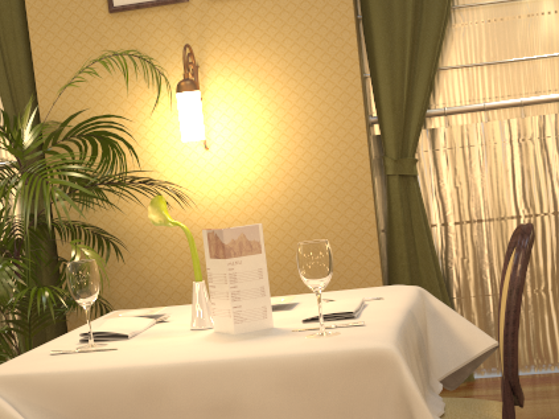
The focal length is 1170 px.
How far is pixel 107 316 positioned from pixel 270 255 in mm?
2373

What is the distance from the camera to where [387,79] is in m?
5.70

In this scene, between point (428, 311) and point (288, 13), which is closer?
point (428, 311)

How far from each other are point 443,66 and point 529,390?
164 centimetres

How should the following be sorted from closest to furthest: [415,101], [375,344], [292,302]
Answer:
[375,344] → [292,302] → [415,101]

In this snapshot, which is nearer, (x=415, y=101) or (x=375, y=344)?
(x=375, y=344)

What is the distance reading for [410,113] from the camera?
572 cm

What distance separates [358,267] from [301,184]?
0.50 meters

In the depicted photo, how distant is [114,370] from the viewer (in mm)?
2703

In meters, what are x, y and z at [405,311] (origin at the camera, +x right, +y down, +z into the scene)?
(0.34, 0.27, 3.15)

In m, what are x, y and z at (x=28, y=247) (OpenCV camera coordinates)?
(-1.16, 0.18, 5.39)

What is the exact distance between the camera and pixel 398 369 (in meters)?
2.58

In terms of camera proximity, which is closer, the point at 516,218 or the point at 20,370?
the point at 20,370

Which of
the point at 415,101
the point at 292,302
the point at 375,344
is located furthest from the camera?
the point at 415,101

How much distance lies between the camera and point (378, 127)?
5.94m

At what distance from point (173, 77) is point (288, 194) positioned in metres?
0.82

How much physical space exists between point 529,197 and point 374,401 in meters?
3.36

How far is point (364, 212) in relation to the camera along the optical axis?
5743 millimetres

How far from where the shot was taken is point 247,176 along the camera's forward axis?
583 centimetres

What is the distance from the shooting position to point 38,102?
599 cm

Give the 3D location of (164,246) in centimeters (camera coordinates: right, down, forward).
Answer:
(-58, 19, 593)

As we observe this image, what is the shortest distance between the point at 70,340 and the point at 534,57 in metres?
3.28

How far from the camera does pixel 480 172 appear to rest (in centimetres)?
582
